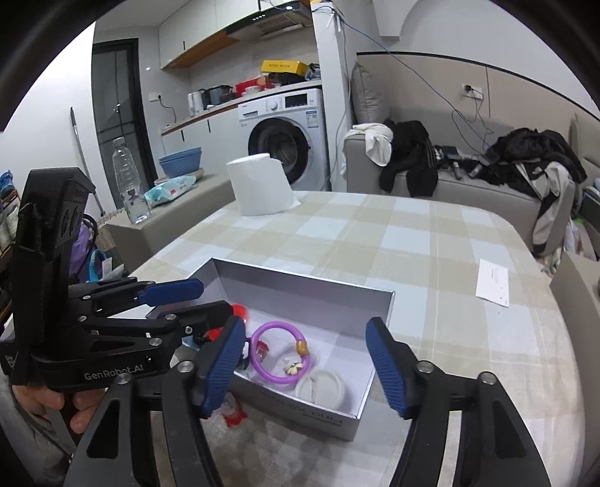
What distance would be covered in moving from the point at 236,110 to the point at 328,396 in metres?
1.785

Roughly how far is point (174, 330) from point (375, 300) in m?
0.140

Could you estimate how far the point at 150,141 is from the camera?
1.687 m

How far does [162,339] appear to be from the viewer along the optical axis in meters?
0.099

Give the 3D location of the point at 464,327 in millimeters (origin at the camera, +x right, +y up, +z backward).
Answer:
(158, -68, -187)

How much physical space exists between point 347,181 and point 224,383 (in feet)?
3.870

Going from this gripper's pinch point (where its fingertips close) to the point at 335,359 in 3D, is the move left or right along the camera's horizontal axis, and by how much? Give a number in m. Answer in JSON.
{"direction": "right", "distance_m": 0.023}

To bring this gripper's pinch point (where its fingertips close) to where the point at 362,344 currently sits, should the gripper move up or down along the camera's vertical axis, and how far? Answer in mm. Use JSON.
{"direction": "down", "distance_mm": 39}

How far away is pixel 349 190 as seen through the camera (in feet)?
3.810

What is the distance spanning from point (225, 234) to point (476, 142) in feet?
5.067

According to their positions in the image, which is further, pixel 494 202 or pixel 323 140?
pixel 323 140

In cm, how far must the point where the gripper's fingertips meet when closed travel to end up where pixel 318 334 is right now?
8.8

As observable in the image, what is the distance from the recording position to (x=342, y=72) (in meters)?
0.979

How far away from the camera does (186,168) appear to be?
2.165 ft

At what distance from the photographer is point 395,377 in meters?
0.073

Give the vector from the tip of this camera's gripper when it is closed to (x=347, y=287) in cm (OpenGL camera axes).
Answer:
(3.0, 1.6, -4.4)

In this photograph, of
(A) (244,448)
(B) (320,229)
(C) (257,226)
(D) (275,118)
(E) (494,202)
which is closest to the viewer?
(A) (244,448)

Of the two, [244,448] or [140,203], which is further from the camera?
[140,203]

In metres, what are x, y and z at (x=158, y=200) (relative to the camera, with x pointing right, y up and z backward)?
(-0.395, 0.158, -0.509)

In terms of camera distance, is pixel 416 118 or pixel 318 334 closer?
pixel 318 334

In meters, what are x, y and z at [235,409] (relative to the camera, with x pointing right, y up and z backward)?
(-0.054, -0.114, -0.144)

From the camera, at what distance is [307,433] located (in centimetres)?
13.3

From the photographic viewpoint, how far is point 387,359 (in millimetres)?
83

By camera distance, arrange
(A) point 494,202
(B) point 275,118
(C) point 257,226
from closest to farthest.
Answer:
1. (C) point 257,226
2. (A) point 494,202
3. (B) point 275,118

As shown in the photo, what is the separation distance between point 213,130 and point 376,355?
197.5cm

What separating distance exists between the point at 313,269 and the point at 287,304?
9.3cm

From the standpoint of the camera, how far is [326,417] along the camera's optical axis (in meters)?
0.100
